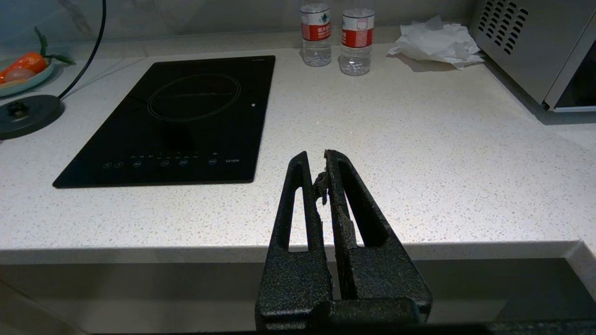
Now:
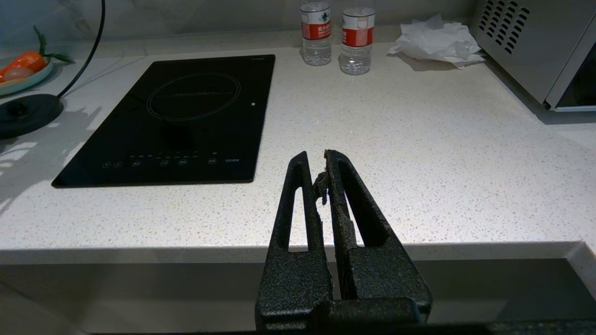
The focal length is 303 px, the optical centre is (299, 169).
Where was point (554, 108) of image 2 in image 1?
[553, 108]
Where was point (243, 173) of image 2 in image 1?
[244, 174]
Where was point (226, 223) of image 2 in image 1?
[226, 223]
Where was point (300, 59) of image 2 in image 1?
[300, 60]
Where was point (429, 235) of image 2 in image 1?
[428, 234]
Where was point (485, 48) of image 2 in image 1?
[485, 48]
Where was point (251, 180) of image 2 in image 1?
[251, 180]
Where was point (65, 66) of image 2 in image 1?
[66, 67]
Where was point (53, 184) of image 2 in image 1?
[54, 184]
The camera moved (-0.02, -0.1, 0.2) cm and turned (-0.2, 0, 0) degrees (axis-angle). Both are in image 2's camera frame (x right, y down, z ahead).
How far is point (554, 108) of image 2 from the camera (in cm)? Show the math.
Same point in image 1: (553, 108)
Lens distortion: small
Corrected for the turn = (553, 108) rotated by (0.2, 0, 0) degrees = (553, 107)
Disparity in x = 553 - 554 = -1 px, too small to triangulate
Estimated depth ~ 47.9 cm
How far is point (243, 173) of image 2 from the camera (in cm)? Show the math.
Same point in image 1: (244, 174)
Lens distortion: small
Corrected for the turn = (244, 174) rotated by (0.2, 0, 0) degrees = (244, 173)
Disparity in x = 244 - 243 = 1 px, too small to triangulate
Estimated depth ~ 44.5 cm
